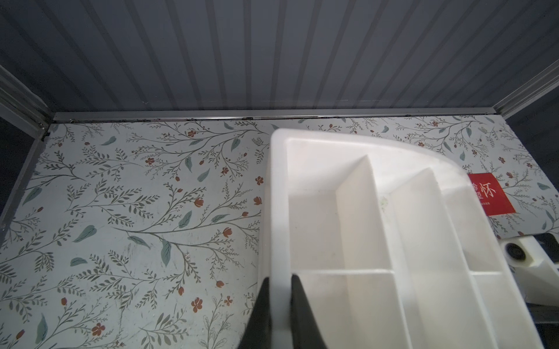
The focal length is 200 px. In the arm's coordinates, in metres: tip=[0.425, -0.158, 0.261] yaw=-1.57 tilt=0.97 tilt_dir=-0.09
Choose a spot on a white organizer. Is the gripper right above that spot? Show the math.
White organizer: at (375, 224)
Where the gripper would land: (279, 283)
Error right in the picture ~ 0.073 m
Error up in the picture ~ 0.035 m
Picture right, in the arm's axes = (cos(yaw), sin(yaw)) = (cos(-1.57), sin(-1.57)) = (0.001, -1.000)
Picture up, in the arm's axes = (-sin(yaw), cos(yaw)) = (1.000, 0.001)
Move = error right * picture right + error up * picture up = 0.073 * (0.001, -1.000) + 0.035 * (1.000, 0.001) = (0.035, -0.073) m
Target = tip + move = (0.425, -0.158) + (0.035, -0.073) = (0.460, -0.231) m
Length of the move = sqrt(0.035**2 + (-0.073)**2) = 0.081 m
Lined up (within 0.02 m)? 0.081 >= 0.02, so no
